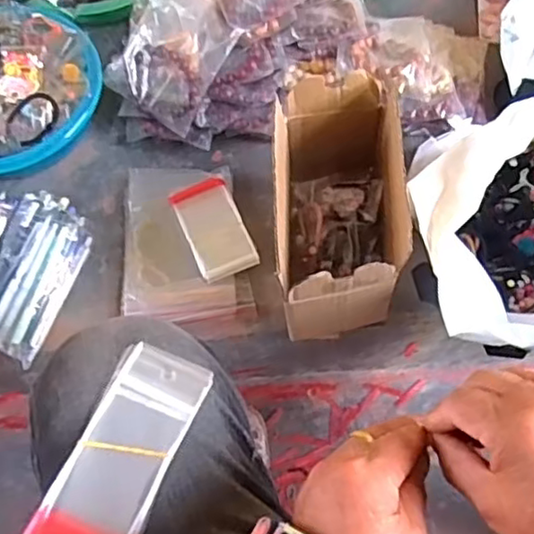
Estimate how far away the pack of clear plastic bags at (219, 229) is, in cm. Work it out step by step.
Opposite edges: (194, 183), (234, 274)
Actual size ≈ 11.4 cm
Size in pixels = √((234 - 194)² + (274 - 183)²) = 99 px
Focal length ≈ 640 px
Distance = focal length · actual size / size in pixels = 640 · 11.4 / 99 = 73.7 cm
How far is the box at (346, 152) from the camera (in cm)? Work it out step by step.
Opposite edges: (321, 76), (340, 336)
Actual size ≈ 26.4 cm
Size in pixels = √((340 - 321)² + (336 - 76)²) = 261 px
Distance = focal length · actual size / size in pixels = 640 · 26.4 / 261 = 64.7 cm
